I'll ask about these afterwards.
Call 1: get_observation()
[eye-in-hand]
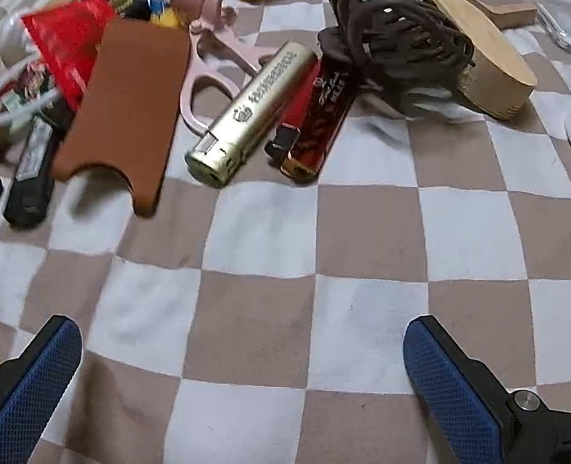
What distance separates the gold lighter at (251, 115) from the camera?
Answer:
approx. 15.3 centimetres
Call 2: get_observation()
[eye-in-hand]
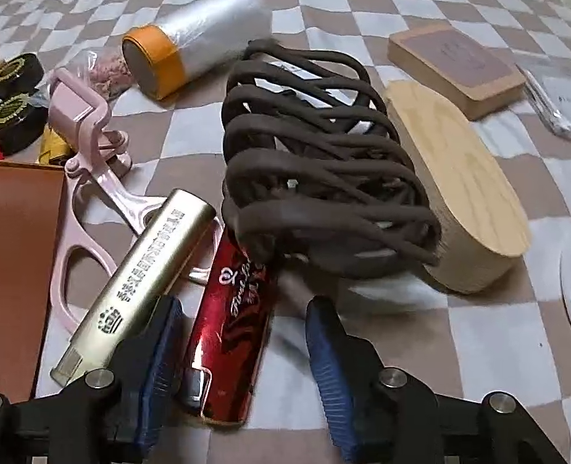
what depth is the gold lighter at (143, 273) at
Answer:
approx. 11.9 centimetres
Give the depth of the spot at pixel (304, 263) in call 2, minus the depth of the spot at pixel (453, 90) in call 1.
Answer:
-3.5 centimetres
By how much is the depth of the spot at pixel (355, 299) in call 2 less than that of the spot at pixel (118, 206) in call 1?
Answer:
2.2 centimetres
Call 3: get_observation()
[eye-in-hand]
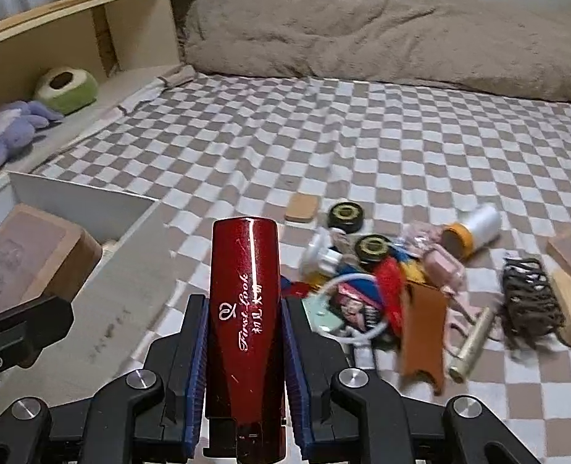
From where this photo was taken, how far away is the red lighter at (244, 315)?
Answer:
approx. 11.1 centimetres
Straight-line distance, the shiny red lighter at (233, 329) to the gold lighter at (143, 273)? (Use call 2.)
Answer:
approx. 3.6 centimetres
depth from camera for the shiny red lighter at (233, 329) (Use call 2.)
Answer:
approx. 10.9 centimetres
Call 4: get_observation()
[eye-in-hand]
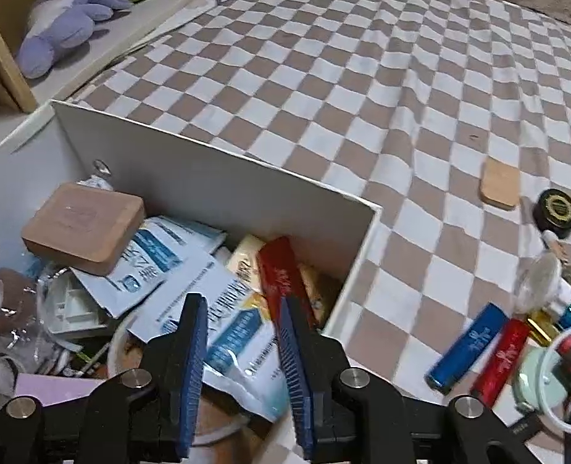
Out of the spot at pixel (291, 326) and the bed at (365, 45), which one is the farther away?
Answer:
the bed at (365, 45)
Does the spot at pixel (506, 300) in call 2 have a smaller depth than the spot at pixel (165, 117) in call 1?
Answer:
yes
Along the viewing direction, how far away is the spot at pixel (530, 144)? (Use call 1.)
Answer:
approx. 14.9 centimetres
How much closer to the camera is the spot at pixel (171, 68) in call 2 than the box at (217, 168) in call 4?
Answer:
4.2 centimetres
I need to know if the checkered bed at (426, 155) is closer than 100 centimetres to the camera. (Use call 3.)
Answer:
yes
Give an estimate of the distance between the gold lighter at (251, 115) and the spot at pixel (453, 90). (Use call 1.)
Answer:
approx. 10.3 centimetres
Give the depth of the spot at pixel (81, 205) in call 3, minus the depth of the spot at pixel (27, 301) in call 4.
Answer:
18.6 centimetres
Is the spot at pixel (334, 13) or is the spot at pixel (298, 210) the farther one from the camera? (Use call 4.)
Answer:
the spot at pixel (334, 13)
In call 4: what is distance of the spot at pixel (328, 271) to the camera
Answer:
approx. 24.0 centimetres
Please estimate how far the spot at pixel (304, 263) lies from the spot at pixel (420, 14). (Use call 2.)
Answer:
approx. 23.3 centimetres
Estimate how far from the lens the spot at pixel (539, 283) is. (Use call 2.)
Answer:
approx. 12.3 centimetres
